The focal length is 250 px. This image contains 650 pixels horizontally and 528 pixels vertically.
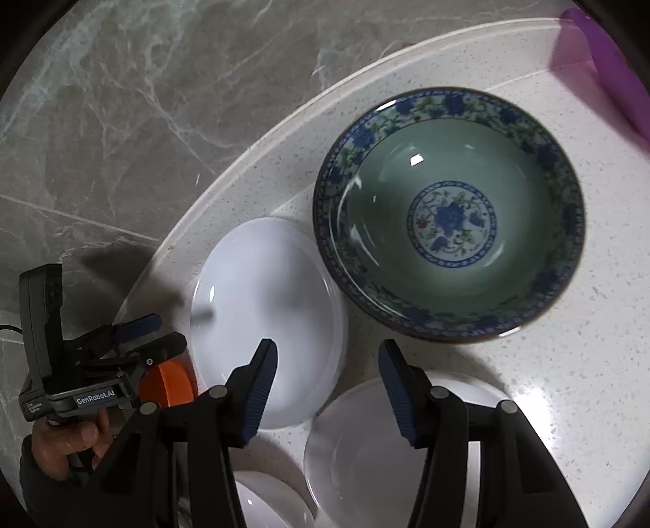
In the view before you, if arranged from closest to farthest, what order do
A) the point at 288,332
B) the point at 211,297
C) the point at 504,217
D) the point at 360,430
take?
the point at 504,217 < the point at 360,430 < the point at 288,332 < the point at 211,297

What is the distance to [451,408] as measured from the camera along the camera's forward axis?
6.2 centimetres

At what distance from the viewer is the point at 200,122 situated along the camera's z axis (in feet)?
0.438

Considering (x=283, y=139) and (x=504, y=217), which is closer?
(x=504, y=217)

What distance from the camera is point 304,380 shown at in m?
0.176

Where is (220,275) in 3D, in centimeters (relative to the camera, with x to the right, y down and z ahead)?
(-10.7, -0.5, 23.8)

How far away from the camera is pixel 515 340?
11.2cm

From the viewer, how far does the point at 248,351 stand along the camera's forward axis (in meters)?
0.208

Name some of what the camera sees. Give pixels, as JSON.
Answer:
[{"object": "green-and-blue patterned porcelain bowl", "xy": [447, 215]}]

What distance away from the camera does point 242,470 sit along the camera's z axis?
0.193m

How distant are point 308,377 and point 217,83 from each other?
0.216m

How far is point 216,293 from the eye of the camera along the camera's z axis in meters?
0.239

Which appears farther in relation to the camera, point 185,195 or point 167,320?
point 167,320

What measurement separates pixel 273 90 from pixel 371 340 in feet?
0.606

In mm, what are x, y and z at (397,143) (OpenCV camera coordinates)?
(49, -92, 145)

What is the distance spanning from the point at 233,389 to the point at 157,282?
276mm

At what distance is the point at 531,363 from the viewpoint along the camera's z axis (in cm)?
10.3

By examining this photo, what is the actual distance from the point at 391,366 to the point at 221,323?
19.2cm
